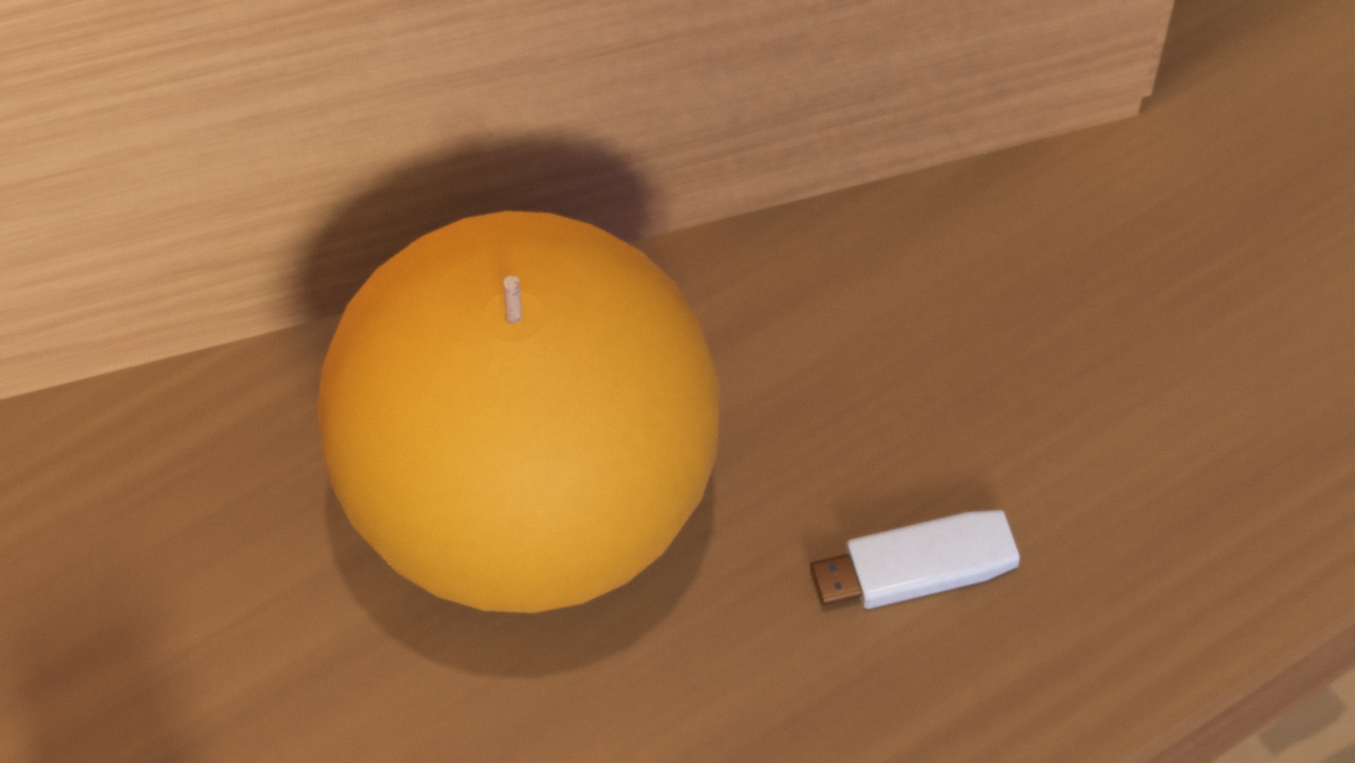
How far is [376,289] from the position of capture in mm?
510

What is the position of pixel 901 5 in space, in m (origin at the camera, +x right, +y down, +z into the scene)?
(0.038, -0.064, 0.537)

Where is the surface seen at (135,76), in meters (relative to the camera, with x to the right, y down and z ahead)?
(-0.085, -0.048, 0.491)

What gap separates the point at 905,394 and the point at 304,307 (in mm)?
109

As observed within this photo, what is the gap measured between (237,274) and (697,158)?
84 millimetres

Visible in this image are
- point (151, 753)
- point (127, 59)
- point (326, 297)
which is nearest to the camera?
point (127, 59)

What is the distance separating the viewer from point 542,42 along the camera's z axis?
20.28 inches

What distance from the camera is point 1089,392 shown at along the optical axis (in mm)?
561

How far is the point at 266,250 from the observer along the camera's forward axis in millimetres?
543

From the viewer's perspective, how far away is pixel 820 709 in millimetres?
530

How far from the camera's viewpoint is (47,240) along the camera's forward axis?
0.521 m

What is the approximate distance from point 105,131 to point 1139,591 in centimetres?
19.1

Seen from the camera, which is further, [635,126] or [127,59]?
[635,126]

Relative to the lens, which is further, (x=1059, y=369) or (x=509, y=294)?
(x=1059, y=369)

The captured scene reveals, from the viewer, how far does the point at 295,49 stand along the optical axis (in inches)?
19.57

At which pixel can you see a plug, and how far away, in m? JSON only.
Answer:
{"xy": [918, 560], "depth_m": 0.538}

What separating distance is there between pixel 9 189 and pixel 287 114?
0.046m

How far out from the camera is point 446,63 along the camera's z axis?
20.16 inches
